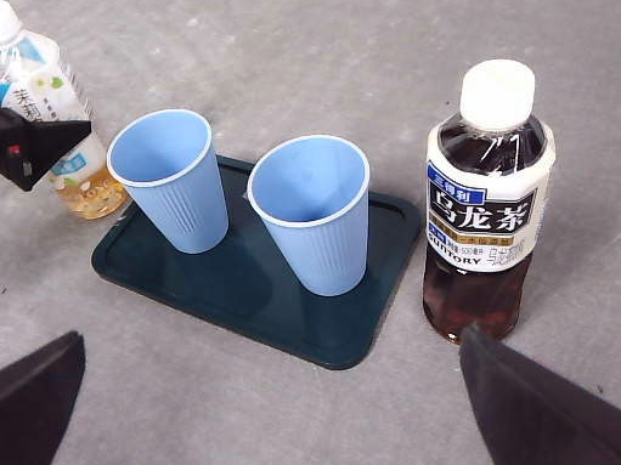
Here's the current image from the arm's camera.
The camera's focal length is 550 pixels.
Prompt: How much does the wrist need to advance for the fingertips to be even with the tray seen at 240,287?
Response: 292 millimetres.

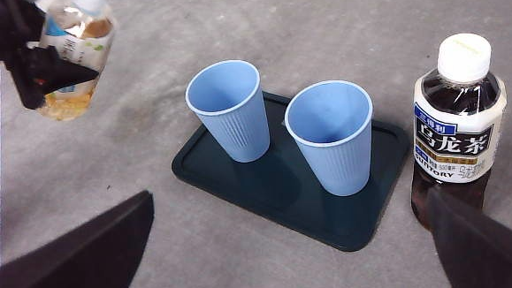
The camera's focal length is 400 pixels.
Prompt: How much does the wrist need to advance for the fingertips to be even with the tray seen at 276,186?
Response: 284 millimetres.

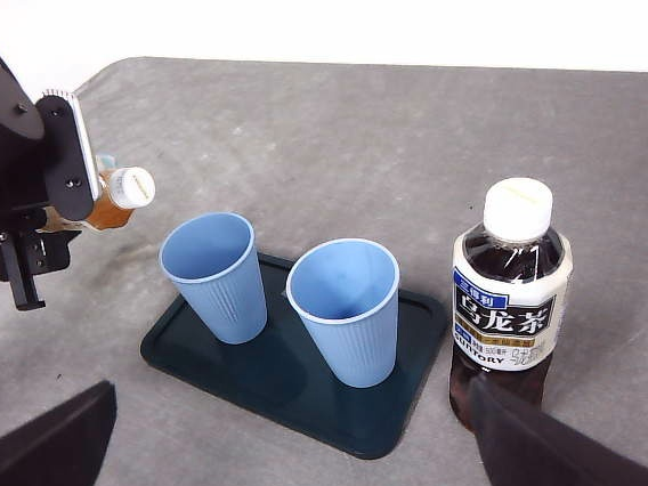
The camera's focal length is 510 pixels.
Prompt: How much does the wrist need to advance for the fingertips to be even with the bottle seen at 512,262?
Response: 142 millimetres.

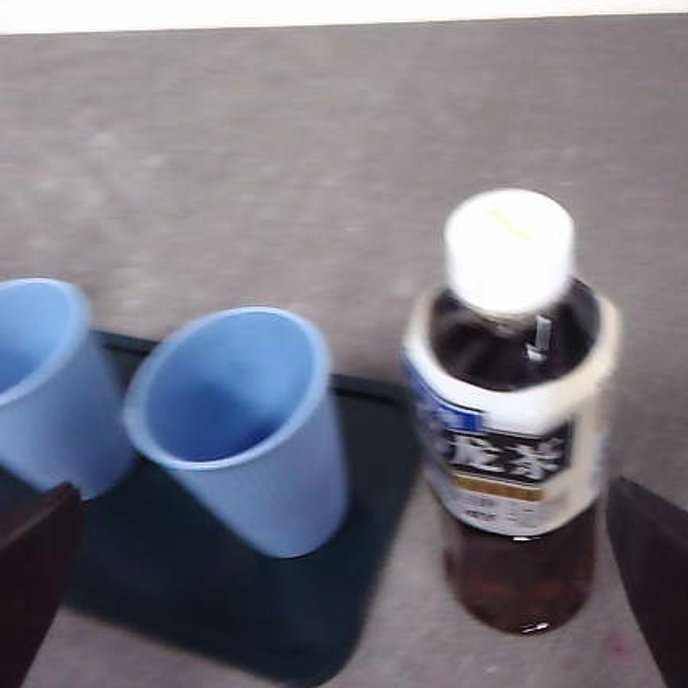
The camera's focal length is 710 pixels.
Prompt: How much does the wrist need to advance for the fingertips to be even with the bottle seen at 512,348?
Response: 73 millimetres.

